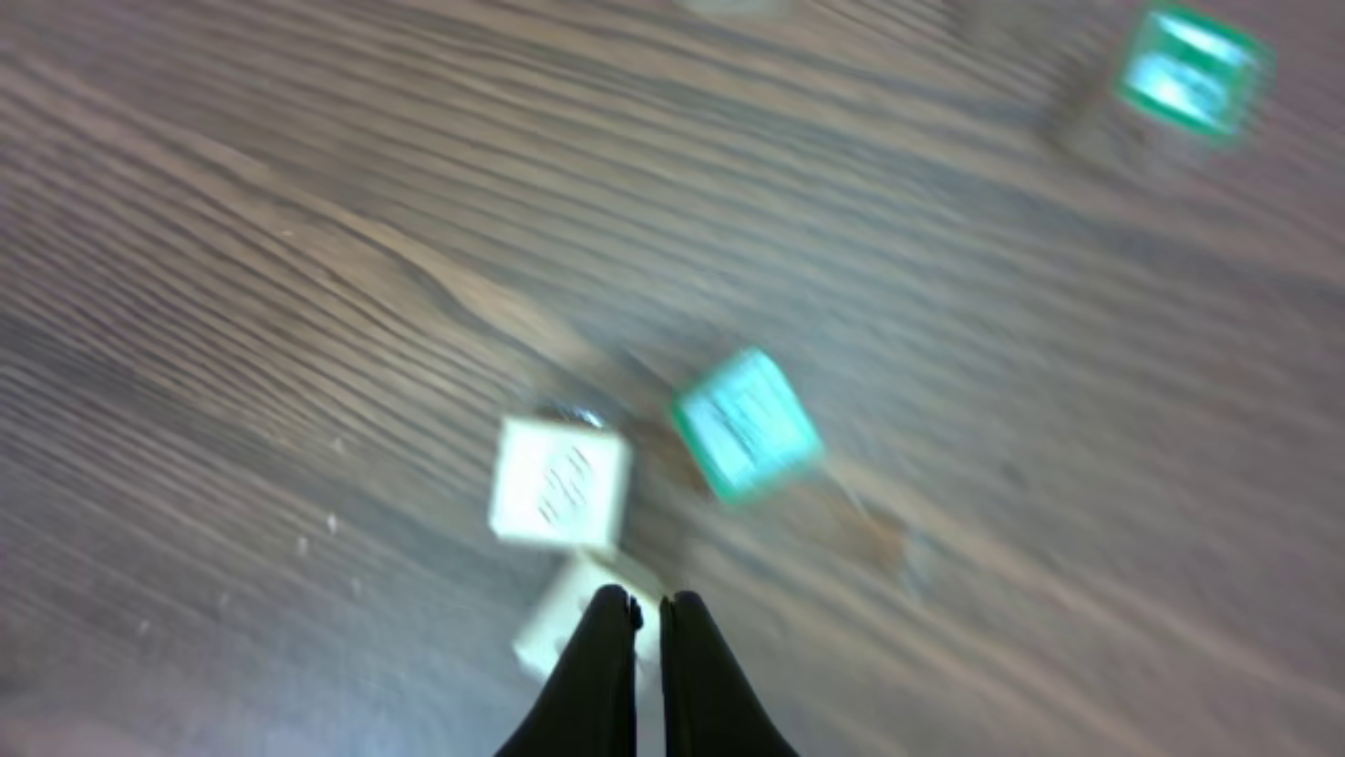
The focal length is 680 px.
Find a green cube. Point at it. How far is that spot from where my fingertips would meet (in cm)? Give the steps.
Where the fingertips would meet: pixel (664, 626), depth: about 9.5 cm
Green cube: pixel (740, 417), depth: about 17.0 cm
Ahead = object depth - fingertip depth = 17.0 - 9.5 = 7.5 cm
Right of the fingertips: about 1.9 cm
Down from the fingertips: about -2.4 cm
Straight-line distance = sqrt(ahead^2 + right^2 + down^2) = sqrt(7.5^2 + 1.9^2 + (-2.4)^2) = 8.1 cm
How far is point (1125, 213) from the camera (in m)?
0.20
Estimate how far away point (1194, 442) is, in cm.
20.0
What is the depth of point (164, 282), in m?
0.20
